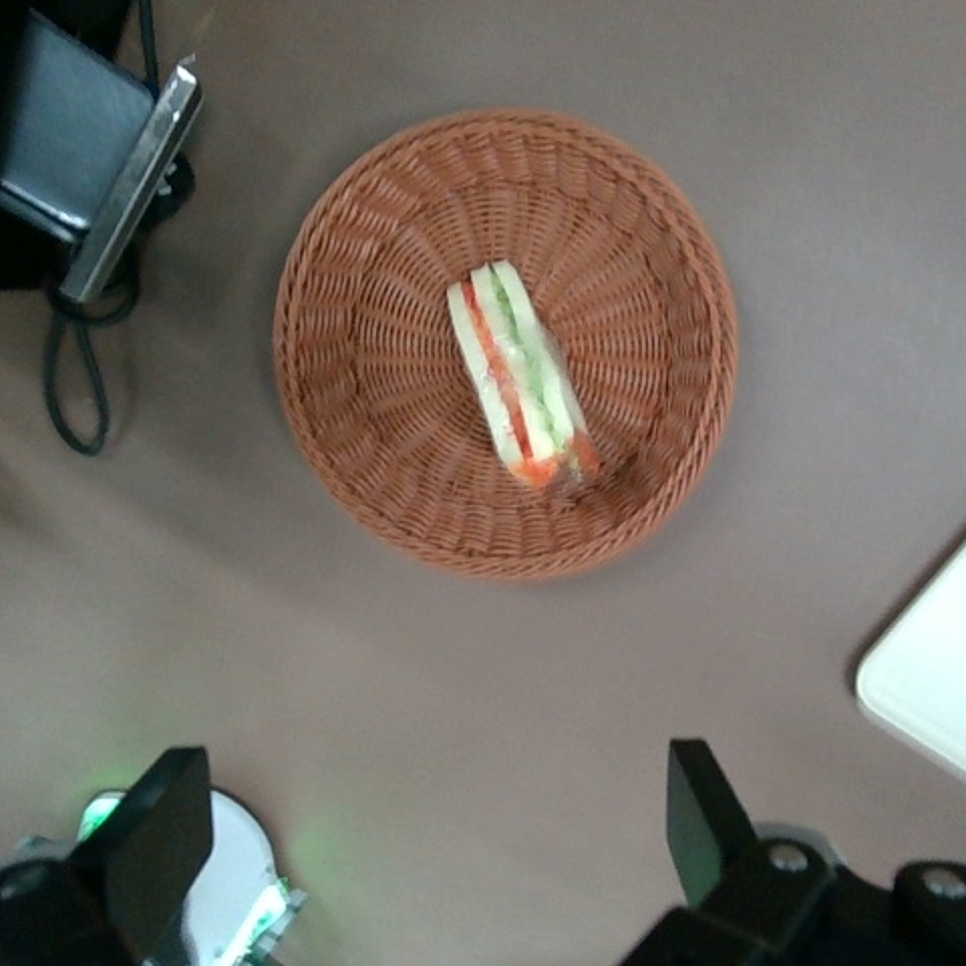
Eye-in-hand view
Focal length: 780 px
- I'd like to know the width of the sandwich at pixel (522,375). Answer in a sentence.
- For the sandwich at pixel (522,375), the width is 0.052m.
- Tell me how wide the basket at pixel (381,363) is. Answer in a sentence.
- Side to side, the width of the basket at pixel (381,363) is about 0.295m.
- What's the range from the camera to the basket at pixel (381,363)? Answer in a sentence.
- The z-distance from the camera to the basket at pixel (381,363) is 0.546m.
